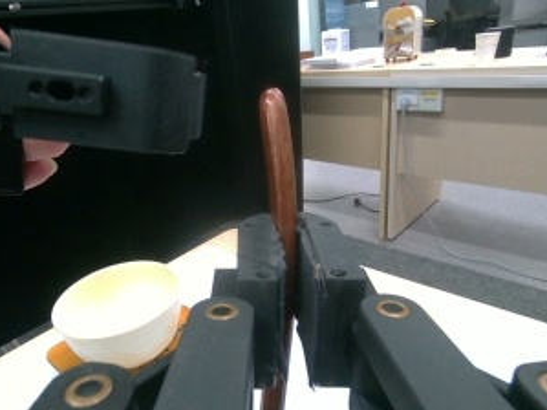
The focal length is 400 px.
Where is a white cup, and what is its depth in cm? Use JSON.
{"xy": [121, 312], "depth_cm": 43.5}
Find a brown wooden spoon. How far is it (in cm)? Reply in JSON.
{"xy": [278, 174], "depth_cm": 8.3}
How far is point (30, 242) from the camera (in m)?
0.955
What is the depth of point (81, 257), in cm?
106.3
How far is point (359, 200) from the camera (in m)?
2.251
